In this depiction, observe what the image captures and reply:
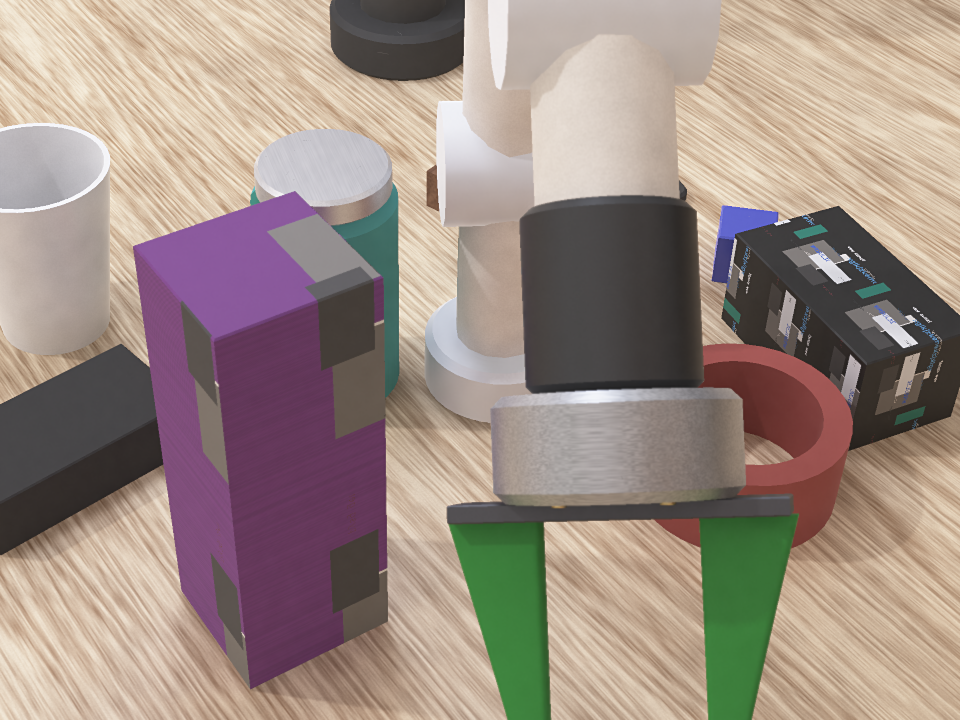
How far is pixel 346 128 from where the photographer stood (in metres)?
1.046

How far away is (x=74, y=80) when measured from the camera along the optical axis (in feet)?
3.553

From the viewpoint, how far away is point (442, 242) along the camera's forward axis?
0.951 m

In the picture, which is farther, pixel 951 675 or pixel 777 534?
pixel 951 675

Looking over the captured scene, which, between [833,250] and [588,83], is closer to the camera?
[588,83]

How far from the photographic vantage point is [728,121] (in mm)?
1067

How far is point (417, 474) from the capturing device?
0.798 meters

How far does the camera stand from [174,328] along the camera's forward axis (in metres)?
0.596

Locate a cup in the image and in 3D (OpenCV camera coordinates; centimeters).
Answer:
(53, 238), at (-21.9, -6.2, 80.2)

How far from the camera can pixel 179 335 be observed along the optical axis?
0.594 meters

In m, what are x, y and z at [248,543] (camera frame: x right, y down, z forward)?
(-0.094, 0.074, 0.635)

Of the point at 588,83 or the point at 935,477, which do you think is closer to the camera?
the point at 588,83

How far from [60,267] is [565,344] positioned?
42.3 centimetres

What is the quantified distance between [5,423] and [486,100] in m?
0.285

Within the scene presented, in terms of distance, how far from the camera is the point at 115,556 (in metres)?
0.750

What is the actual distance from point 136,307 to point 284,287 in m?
0.332

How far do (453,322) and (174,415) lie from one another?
9.11 inches

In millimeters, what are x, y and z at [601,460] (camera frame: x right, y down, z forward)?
(36, 29, 458)
